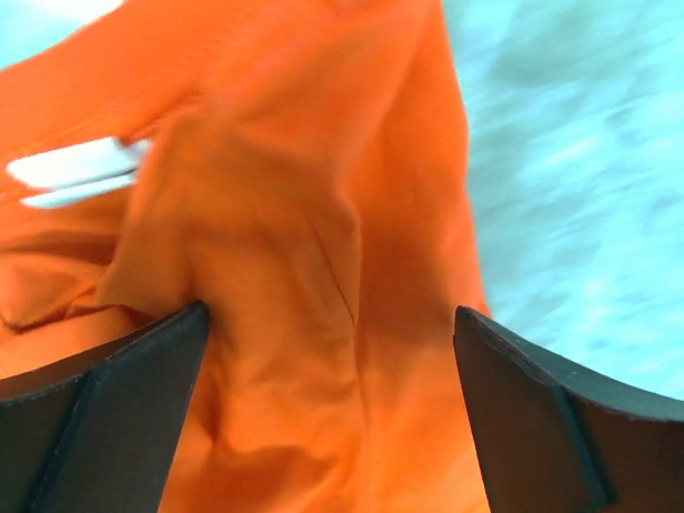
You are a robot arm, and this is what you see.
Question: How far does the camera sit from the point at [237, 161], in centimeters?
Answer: 12.4 cm.

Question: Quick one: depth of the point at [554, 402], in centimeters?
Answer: 7.6 cm.

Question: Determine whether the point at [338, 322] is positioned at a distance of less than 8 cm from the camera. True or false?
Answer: False.

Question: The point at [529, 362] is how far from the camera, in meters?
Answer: 0.093 m.

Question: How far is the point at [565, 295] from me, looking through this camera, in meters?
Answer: 0.200 m.

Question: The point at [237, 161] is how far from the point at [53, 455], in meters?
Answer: 0.082 m.

